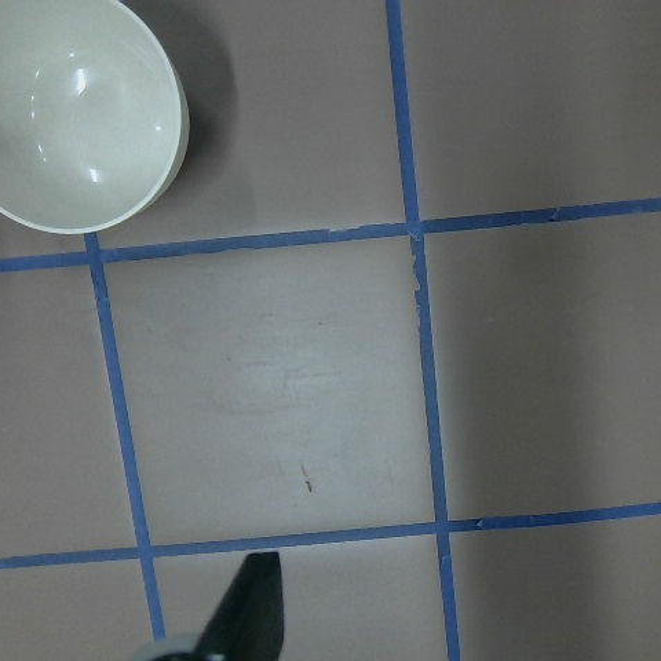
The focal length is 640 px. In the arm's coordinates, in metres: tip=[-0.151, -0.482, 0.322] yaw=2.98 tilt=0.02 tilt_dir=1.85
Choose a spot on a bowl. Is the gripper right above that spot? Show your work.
Bowl: pixel (84, 123)
Going straight down, the gripper lands at: (439, 352)
Gap right in the image: about -0.250 m
Gap up in the image: about 0.173 m
Image right, in the arm's axes = (cos(yaw), sin(yaw)) = (cos(2.98), sin(2.98)) = (-0.987, 0.161)
Image up, in the arm's axes = (-sin(yaw), cos(yaw)) = (-0.161, -0.987)
Move = gap right * image right + gap up * image up = -0.250 * (-0.987, 0.161) + 0.173 * (-0.161, -0.987) = (0.219, -0.211) m
New position = tip + move = (-0.151, -0.482) + (0.219, -0.211) = (0.068, -0.693) m
Length of the move = sqrt(0.219^2 + (-0.211)^2) = 0.304 m
Lined up (within 0.02 m)? 0.304 >= 0.02, so no
